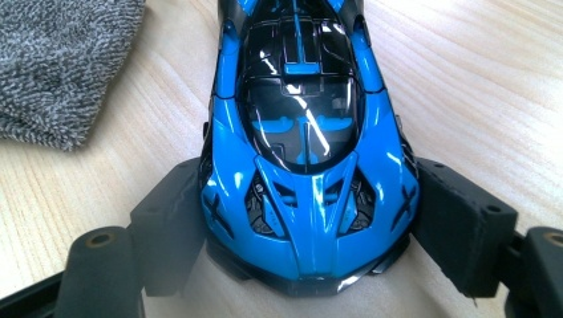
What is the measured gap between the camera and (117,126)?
4.98 inches

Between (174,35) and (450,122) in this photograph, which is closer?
(450,122)

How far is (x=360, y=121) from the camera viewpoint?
84 mm

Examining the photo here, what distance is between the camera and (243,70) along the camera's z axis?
0.295 ft

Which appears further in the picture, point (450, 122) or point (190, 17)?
point (190, 17)

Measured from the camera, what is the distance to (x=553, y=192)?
0.109 m

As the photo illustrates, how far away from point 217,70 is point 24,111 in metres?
0.089

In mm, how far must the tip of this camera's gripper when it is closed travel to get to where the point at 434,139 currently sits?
59

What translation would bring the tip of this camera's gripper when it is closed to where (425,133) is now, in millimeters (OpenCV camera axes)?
(53, -17, 11)

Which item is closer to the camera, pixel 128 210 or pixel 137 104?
pixel 128 210

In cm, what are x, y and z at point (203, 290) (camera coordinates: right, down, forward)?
(-2.5, 4.3, 9.3)

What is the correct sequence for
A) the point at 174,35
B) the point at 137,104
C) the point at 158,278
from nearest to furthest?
the point at 158,278 → the point at 137,104 → the point at 174,35

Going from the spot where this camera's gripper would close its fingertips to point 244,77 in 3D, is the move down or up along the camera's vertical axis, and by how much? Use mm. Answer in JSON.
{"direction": "up", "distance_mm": 31}

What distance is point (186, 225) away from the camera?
7.3 cm

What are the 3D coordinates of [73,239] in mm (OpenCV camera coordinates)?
(-74, 29, 102)

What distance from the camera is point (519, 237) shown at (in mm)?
63

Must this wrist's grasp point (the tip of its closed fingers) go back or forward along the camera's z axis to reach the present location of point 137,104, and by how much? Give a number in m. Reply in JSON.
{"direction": "forward", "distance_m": 0.021}

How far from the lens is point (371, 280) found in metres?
0.094

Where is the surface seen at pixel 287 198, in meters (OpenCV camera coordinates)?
(0.002, 0.010, 0.075)

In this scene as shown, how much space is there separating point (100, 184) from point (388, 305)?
11.3 cm

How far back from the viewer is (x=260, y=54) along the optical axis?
0.089 meters

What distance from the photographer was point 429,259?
0.097 metres

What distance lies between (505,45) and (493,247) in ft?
0.452

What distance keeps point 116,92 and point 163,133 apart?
3.7 centimetres

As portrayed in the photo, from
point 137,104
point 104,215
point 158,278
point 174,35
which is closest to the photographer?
point 158,278

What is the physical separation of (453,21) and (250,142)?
0.493ft

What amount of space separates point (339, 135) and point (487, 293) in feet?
0.168
